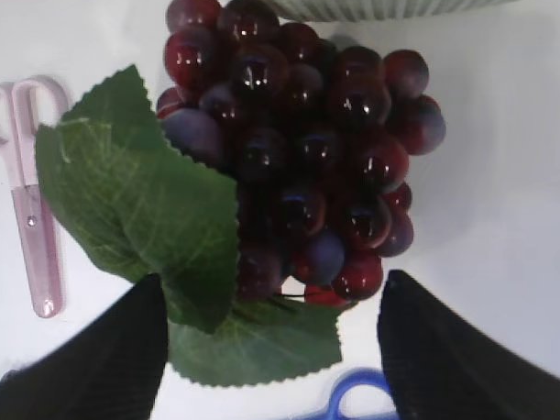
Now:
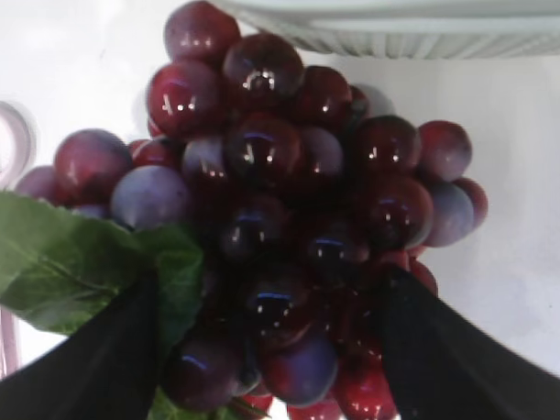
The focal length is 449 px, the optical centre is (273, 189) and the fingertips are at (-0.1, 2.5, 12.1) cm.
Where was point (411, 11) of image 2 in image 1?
out of view
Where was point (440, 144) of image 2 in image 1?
[404, 69]
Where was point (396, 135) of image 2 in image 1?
[364, 60]
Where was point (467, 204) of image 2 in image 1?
[434, 118]
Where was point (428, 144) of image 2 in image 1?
[394, 70]
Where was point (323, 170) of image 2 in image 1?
[310, 92]
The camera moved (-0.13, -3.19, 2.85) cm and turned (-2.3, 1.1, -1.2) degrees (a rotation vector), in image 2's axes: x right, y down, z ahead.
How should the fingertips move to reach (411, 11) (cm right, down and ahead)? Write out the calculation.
Same point in image 1: out of view, so can't triangulate
Estimated depth ≈ 13.1 cm
Right of the camera = (x - centre x) × depth / focal length = (411 - 273) × 13.1 / 449 = 4.0 cm
Down from the camera = (y - centre y) × depth / focal length = (11 - 189) × 13.1 / 449 = -5.2 cm
From the fingertips = (right, down, depth) - fingertips = (4.0, -5.2, 13.1) - (-0.1, 2.5, 12.1) = (4.1, -7.7, 1.0) cm
Between the fingers? no
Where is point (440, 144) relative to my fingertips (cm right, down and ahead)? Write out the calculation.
Same point in image 1: (404, 69)
Lens distortion: small
With the camera's turn undone = (404, 69) rotated by (2.3, -1.1, 1.2) degrees = (399, 53)
Disparity in y = 53 - 144 = -91 px
Pixels from centre = 53 - 189 = -136 px
Depth = (focal length × move down - pixels from centre × move ahead) / disparity = (449 × (-3.19) - (-136) × 2.85) / (-91) = (-1432.31 - (-387.6)) / (-91) = -1044.71 / (-91) = 11.5 cm
Right of the camera = (x - centre x) × depth / focal length = (440 - 273) × 11.5 / 449 = 4.3 cm
Down from the camera = (y - centre y) × depth / focal length = (144 - 189) × 11.5 / 449 = -1.2 cm
From the fingertips = (right, down, depth) - fingertips = (4.3, -1.2, 11.5) - (-0.1, 2.5, 12.1) = (4.4, -3.7, -0.6) cm
Between the fingers? no
